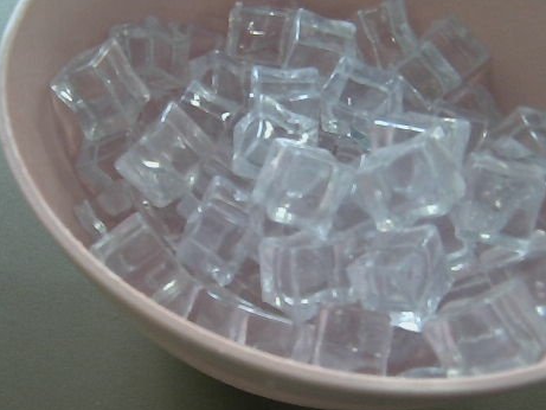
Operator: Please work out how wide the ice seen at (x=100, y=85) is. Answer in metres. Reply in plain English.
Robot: The ice seen at (x=100, y=85) has a width of 0.025 metres.
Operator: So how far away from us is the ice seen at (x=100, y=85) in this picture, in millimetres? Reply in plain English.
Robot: From where the picture was taken, the ice seen at (x=100, y=85) is about 186 millimetres away.
